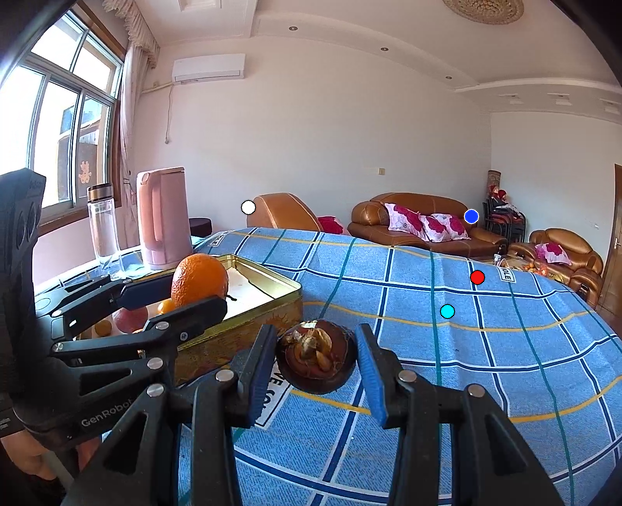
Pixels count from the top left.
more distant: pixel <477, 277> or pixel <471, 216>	pixel <471, 216>
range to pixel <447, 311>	30.8 centimeters
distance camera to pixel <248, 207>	246.2 centimeters
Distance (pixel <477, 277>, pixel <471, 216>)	339.6 centimeters
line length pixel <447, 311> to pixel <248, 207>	244.7 centimeters
